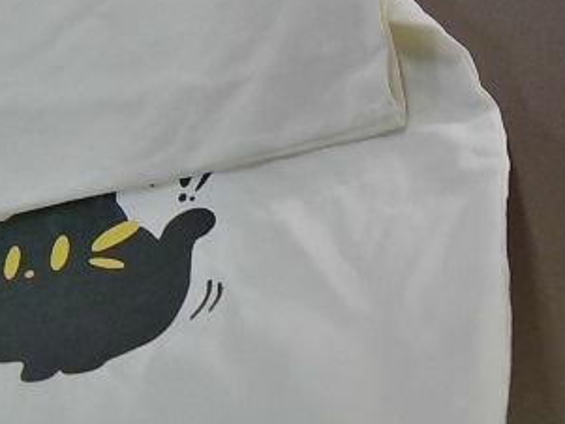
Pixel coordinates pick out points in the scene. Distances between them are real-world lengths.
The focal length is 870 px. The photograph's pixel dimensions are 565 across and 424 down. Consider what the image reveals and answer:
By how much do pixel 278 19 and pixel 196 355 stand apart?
16.1cm

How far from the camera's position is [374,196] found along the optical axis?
14.19 inches

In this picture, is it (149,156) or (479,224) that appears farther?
(149,156)

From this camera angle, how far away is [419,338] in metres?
0.315

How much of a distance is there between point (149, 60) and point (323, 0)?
88 mm

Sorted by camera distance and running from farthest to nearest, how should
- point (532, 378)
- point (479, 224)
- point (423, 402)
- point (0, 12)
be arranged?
1. point (0, 12)
2. point (532, 378)
3. point (479, 224)
4. point (423, 402)

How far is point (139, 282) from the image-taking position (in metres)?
0.388

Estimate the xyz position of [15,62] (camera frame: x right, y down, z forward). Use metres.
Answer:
(-0.131, -0.074, 0.457)

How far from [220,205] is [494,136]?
0.405 feet

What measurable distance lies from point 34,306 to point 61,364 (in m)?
0.037

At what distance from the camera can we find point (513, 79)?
0.392m

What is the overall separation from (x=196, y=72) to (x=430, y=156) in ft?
0.403

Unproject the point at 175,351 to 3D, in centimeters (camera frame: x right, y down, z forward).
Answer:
(-4.3, 5.7, 36.0)

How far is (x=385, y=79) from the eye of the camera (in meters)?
0.375

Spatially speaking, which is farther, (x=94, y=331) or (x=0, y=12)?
(x=0, y=12)

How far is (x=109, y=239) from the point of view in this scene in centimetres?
40.8

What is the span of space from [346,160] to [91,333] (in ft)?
0.430

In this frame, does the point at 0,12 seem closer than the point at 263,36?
No

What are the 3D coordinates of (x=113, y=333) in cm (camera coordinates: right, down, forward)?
(-7.0, 5.1, 37.9)

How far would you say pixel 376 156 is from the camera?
14.61 inches

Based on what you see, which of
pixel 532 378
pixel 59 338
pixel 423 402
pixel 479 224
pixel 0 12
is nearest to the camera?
pixel 423 402

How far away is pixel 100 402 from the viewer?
1.195 ft

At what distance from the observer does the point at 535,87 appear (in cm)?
38.7
